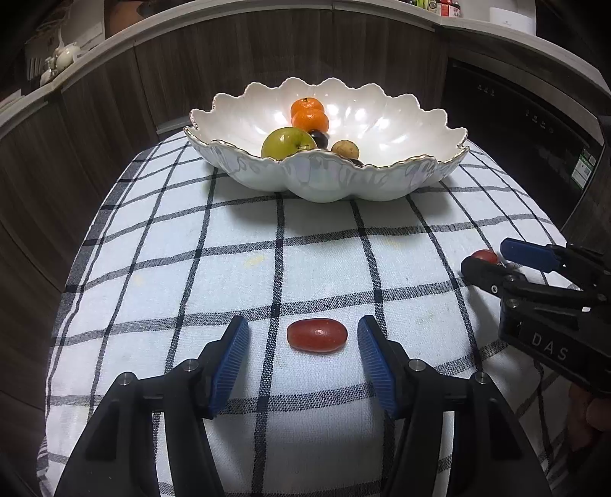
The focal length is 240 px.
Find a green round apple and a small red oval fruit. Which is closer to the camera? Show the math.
Green round apple: at (283, 142), depth ≈ 16.5 cm
Small red oval fruit: at (319, 333), depth ≈ 10.9 cm
Depths: 10.9 < 16.5
Closer: small red oval fruit
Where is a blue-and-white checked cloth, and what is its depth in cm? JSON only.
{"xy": [183, 249], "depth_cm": 16.1}
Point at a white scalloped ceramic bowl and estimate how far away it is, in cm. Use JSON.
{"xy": [408, 147], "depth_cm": 23.3}
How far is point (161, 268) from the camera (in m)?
0.149
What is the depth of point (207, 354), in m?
0.079
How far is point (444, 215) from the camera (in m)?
0.180
